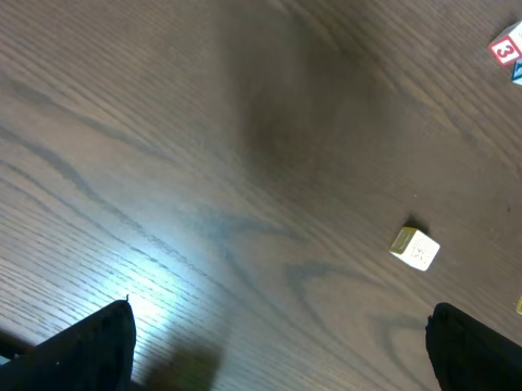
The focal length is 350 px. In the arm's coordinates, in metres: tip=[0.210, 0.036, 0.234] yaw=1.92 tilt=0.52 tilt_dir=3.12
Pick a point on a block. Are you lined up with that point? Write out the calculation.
Block: at (413, 248)
Spot straight below the gripper: (227, 237)
Offset right in the image ≈ 0.175 m
Offset up in the image ≈ -0.010 m
Image right, in the arm's axes = (cos(yaw), sin(yaw)) = (cos(1.92), sin(1.92)) = (-0.342, 0.940)
Image up, in the arm's axes = (-sin(yaw), cos(yaw)) = (-0.940, -0.342)
Move = offset right * image right + offset up * image up = 0.175 * (-0.342, 0.940) + (-0.010) * (-0.940, -0.342) = (-0.050, 0.168) m
Goal = tip + move = (0.210, 0.036) + (-0.050, 0.168) = (0.160, 0.204) m
Length of the move = sqrt((-0.050)^2 + 0.168^2) = 0.175 m
Lined up (within 0.02 m)? 0.175 >= 0.02, so no
